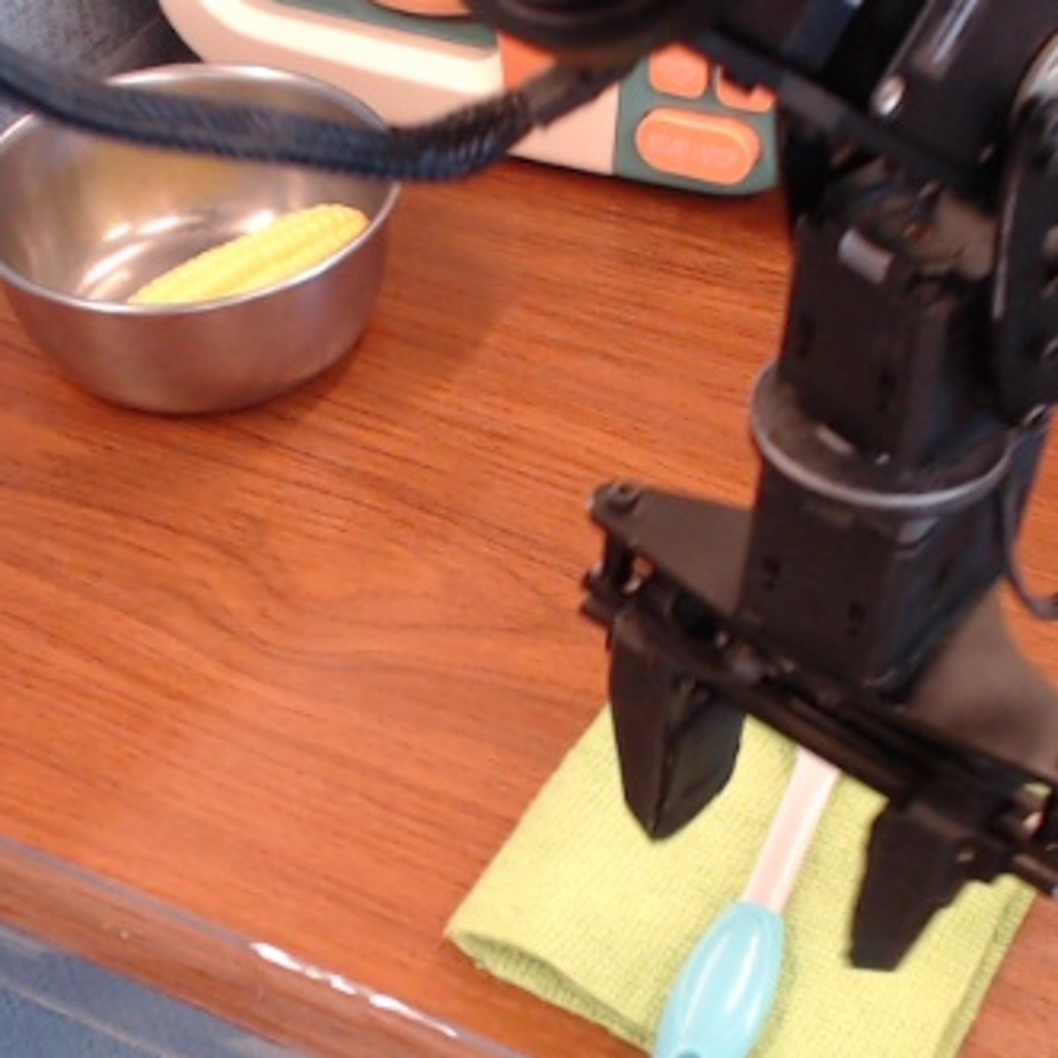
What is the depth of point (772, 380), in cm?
29.8
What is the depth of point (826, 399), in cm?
28.6
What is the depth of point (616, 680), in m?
0.350
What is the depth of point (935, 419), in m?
0.276
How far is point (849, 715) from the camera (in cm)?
33.5
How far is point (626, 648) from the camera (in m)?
0.343
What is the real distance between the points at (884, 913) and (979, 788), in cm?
3.3
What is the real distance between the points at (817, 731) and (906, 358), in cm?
8.8
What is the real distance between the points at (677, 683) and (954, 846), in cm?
5.7
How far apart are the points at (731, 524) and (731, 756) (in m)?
0.061
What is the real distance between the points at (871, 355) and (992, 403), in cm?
1.9
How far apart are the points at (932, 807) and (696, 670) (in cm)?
5.2
